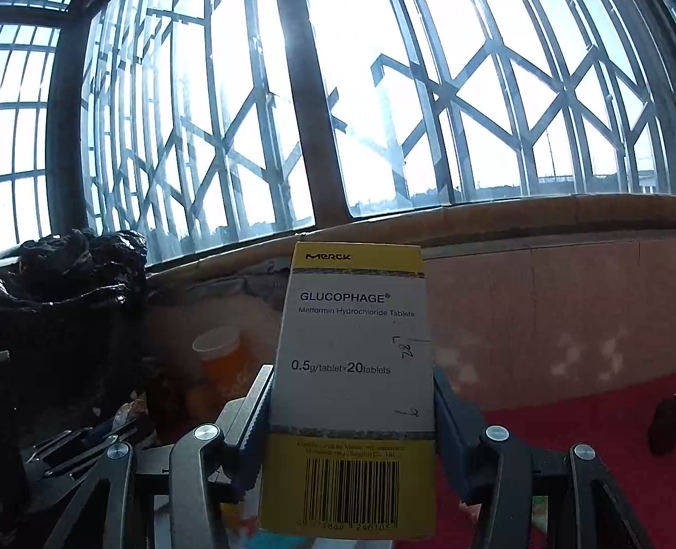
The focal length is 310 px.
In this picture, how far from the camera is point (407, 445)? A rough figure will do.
3 inches
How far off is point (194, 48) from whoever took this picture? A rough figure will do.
25 inches
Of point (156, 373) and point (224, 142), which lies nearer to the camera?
point (156, 373)
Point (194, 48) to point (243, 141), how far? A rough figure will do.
15 inches
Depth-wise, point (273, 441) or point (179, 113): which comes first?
point (273, 441)
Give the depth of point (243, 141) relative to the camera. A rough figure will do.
26 inches
